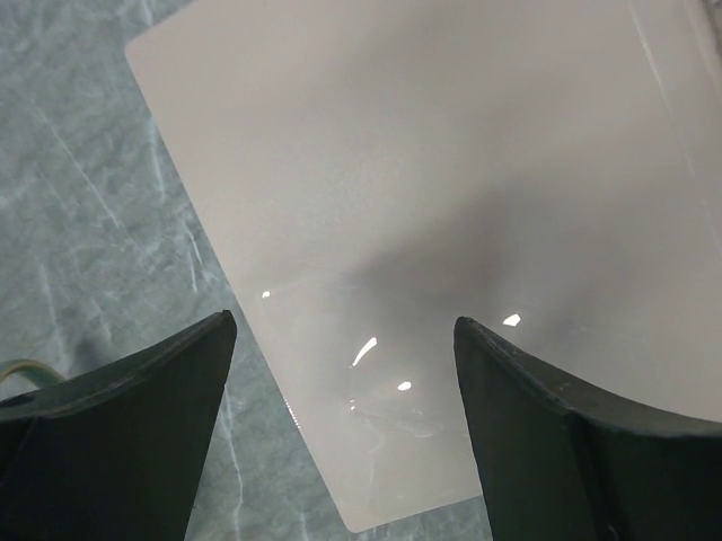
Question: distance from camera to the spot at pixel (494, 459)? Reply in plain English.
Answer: Roughly 0.106 m.

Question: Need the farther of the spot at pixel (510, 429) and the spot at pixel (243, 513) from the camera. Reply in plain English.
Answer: It would be the spot at pixel (243, 513).

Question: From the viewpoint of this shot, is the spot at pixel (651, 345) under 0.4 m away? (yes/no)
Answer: yes

